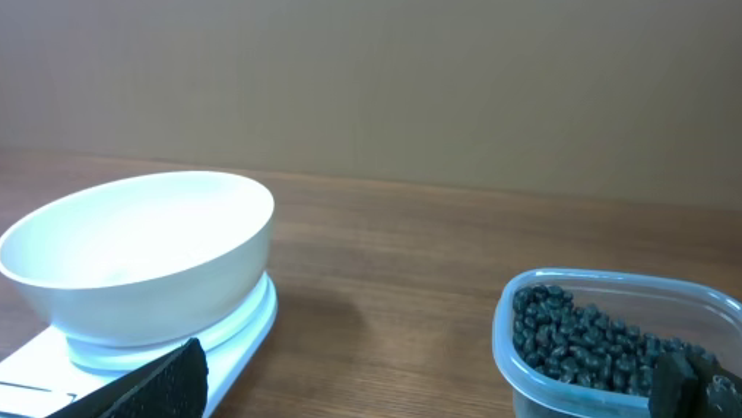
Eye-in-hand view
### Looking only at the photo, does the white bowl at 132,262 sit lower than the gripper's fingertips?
No.

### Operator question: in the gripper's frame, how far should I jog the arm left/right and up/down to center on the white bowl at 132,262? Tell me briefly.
Move the gripper 0.248m to the left and 0.133m down.

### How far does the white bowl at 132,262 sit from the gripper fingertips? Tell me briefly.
It's 0.377m.

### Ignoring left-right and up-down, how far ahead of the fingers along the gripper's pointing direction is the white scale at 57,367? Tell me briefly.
Around 0.159m to go.

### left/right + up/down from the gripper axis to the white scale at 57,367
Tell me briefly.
The gripper should go 0.249m to the left and 0.157m down.

